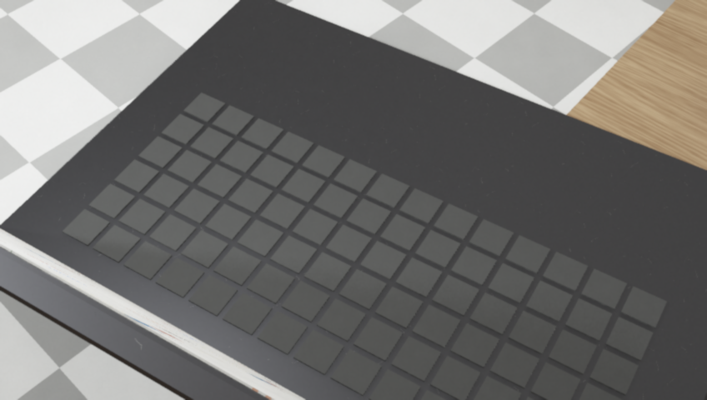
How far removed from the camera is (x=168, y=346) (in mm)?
183

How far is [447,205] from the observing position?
44.1cm

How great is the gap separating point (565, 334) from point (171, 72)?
10.19 inches

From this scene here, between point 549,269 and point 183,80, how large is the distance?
226 mm

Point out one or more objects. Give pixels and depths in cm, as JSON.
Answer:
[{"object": "laptop", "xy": [365, 233], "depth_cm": 43.0}]

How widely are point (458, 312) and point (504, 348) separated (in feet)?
0.087

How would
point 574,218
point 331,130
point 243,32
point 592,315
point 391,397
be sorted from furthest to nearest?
point 243,32 > point 331,130 > point 574,218 > point 592,315 > point 391,397

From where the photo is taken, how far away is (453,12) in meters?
0.556

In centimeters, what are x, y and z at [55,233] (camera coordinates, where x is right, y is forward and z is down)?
(-14.4, 42.9, 1.6)

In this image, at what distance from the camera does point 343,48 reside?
20.21 inches

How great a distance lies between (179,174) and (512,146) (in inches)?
6.79

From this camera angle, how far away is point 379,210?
437 mm

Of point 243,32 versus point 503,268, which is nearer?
point 503,268

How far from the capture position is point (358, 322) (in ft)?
1.304

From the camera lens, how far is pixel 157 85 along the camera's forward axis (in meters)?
0.494

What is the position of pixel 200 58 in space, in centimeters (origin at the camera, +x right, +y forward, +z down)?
(-8.7, 50.8, -8.1)

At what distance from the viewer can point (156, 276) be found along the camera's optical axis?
414 mm

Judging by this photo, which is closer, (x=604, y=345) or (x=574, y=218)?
(x=604, y=345)
